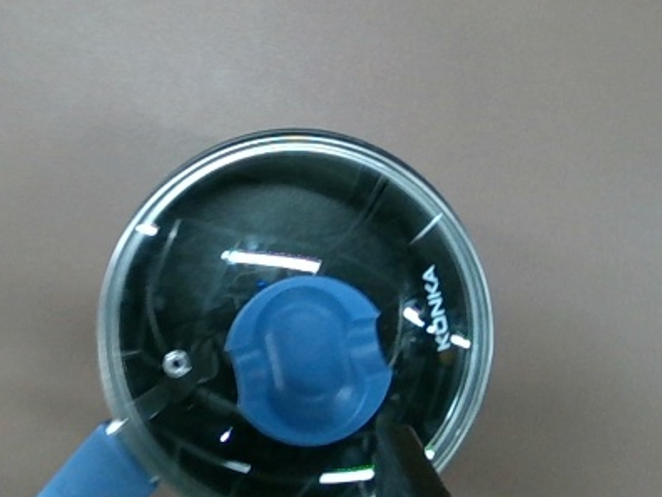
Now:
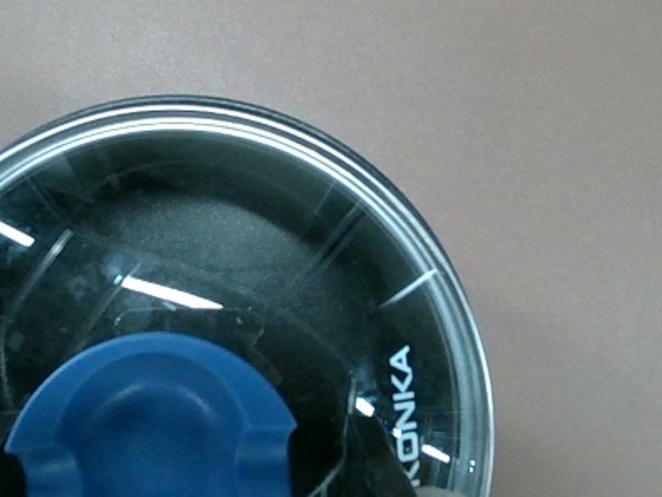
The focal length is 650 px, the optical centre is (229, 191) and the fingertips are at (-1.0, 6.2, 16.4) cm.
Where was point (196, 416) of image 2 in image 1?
[324, 317]
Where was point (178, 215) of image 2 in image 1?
[271, 202]
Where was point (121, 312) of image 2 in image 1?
[260, 271]
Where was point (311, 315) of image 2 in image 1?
[370, 255]
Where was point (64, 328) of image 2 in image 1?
[227, 285]
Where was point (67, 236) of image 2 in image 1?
[211, 231]
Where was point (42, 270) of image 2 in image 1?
[205, 253]
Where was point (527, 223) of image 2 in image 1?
[507, 171]
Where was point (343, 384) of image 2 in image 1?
[394, 295]
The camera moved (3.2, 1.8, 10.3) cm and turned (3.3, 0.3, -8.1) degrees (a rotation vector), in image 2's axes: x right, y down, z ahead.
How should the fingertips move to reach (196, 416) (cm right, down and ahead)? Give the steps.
In image 1: (324, 317)
Lens distortion: small
Without the rotation = (324, 317) rotated by (-3.3, -0.3, 8.1) degrees = (300, 368)
Disparity in x = 300 - 196 = 104 px
Pixels from centre = 300 - 229 = 71 px
Depth = (focal length * move right - pixels from centre * move ahead) / disparity = (650 * 3.2 - 71 * 10.3) / 104 = (2080 - 731.3) / 104 = 1348.7 / 104 = 13.0 cm
Right of the camera = (x - centre x) * depth / focal length = (196 - 229) * 13.0 / 650 = -0.7 cm
Down from the camera = (y - centre y) * depth / focal length = (416 - 191) * 13.0 / 650 = 4.5 cm
Offset = (right, down, depth) - fingertips = (-0.7, 4.5, 13.0) - (-1.0, 6.2, 16.4) = (0.3, -1.7, -3.4) cm
Would closing now pinch that exact spot? no
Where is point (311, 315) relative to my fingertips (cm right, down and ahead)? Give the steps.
In image 1: (370, 255)
Lens distortion: small
Without the rotation = (370, 255) rotated by (-3.3, -0.3, 8.1) degrees = (354, 312)
Disparity in x = 354 - 311 = 43 px
Pixels from centre = 354 - 229 = 125 px
Depth = (focal length * move right - pixels from centre * move ahead) / disparity = (650 * 3.2 - 125 * 10.3) / 43 = (2080 - 1287.5) / 43 = 792.5 / 43 = 18.4 cm
Right of the camera = (x - centre x) * depth / focal length = (311 - 229) * 18.4 / 650 = 2.3 cm
Down from the camera = (y - centre y) * depth / focal length = (315 - 191) * 18.4 / 650 = 3.5 cm
Offset = (right, down, depth) - fingertips = (2.3, 3.5, 18.4) - (-1.0, 6.2, 16.4) = (3.3, -2.7, 2.0) cm
Would closing now pinch that exact spot? no
